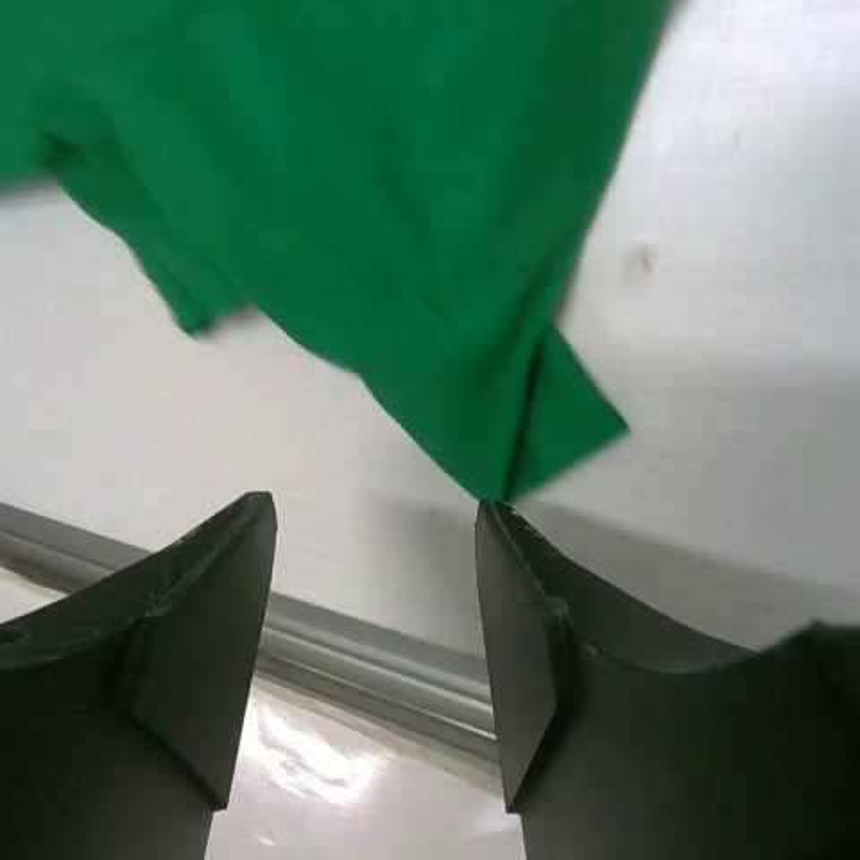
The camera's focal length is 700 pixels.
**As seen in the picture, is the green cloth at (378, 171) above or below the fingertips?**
Above.

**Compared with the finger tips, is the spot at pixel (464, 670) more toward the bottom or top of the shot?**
Bottom.

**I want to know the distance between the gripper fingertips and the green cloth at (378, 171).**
7.8 cm.

